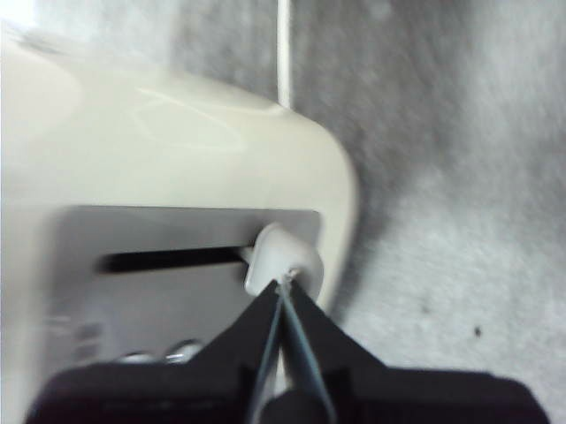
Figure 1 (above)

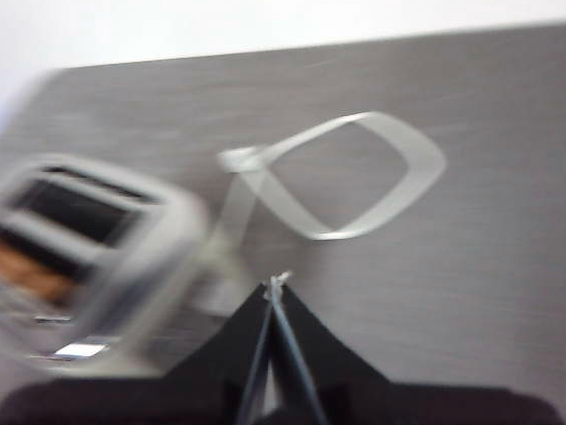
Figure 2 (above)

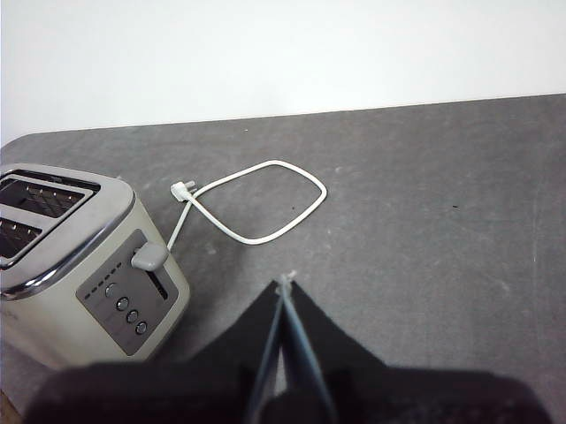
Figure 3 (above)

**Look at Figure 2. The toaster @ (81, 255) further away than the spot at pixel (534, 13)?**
No

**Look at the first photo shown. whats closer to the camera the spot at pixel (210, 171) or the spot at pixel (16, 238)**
The spot at pixel (16, 238)

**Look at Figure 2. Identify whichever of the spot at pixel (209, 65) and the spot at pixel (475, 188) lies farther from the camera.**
The spot at pixel (209, 65)

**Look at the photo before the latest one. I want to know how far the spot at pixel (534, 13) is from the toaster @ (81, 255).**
Approximately 63.0 cm

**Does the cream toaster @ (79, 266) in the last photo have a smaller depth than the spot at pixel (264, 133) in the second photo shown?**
Yes

